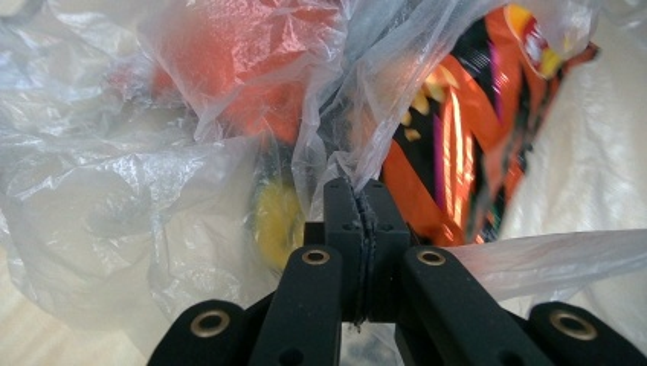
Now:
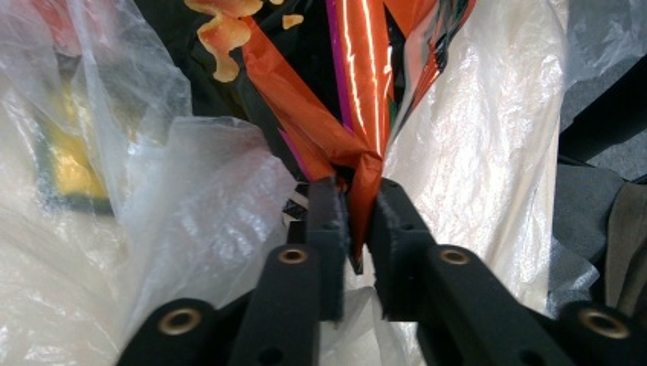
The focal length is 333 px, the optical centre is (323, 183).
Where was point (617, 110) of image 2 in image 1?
out of view
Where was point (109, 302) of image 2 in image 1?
out of view
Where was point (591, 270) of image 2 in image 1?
out of view
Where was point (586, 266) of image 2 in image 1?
out of view
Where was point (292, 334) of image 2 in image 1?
on the gripper
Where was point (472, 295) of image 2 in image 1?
on the gripper
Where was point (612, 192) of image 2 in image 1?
out of view
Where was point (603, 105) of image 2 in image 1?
out of view
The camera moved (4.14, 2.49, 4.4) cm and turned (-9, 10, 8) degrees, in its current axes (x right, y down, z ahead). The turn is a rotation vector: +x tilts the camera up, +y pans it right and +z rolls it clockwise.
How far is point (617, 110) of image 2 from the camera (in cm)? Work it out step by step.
Same point in image 1: out of view, so can't triangulate
Estimated depth ≈ 32.2 cm
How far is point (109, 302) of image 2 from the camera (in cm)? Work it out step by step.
Same point in image 1: out of view, so can't triangulate
Estimated depth ≈ 11.6 cm
